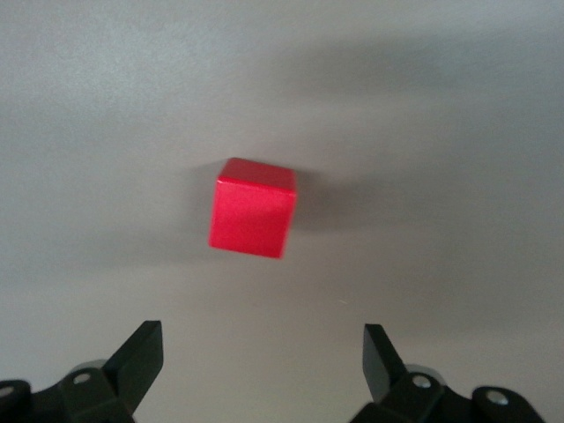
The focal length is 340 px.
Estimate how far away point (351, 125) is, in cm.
24.2
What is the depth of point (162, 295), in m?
0.301
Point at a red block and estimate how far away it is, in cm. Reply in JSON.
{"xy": [256, 193], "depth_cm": 21.4}
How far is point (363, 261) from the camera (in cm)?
28.5
